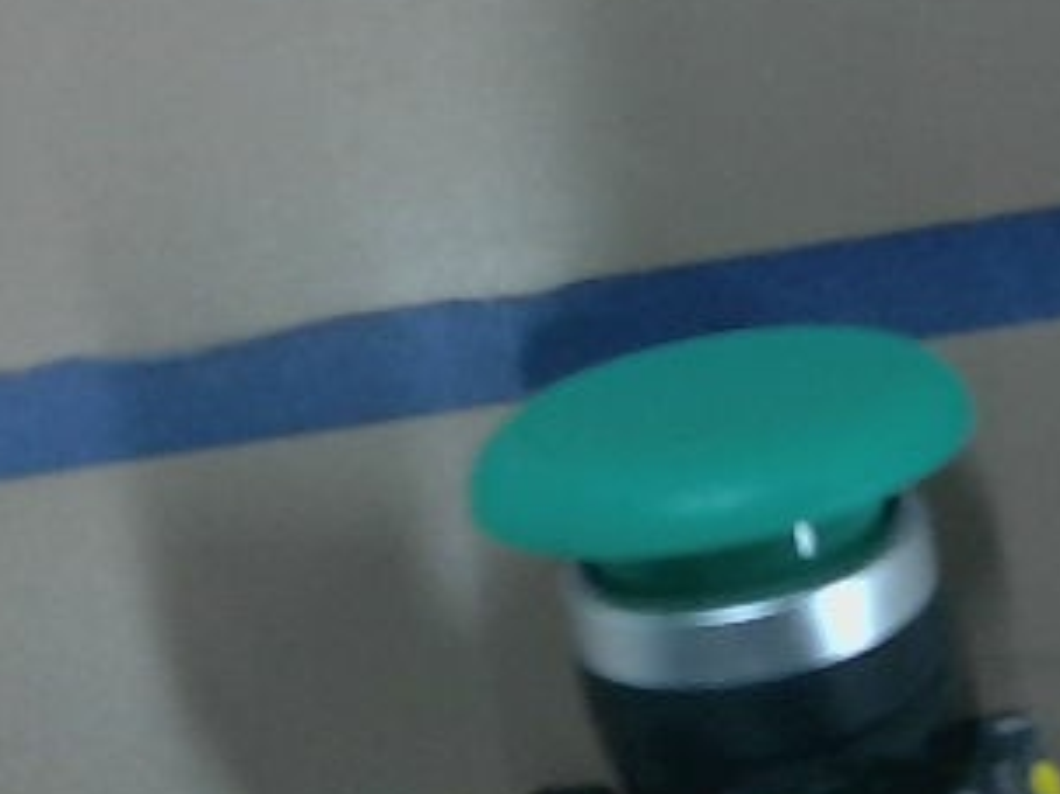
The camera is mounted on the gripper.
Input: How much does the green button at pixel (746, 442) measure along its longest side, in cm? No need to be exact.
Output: about 4 centimeters
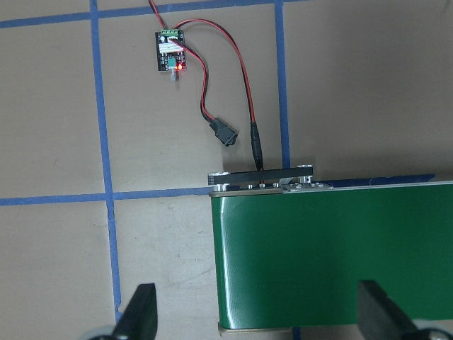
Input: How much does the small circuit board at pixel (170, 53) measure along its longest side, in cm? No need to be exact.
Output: about 5 centimeters
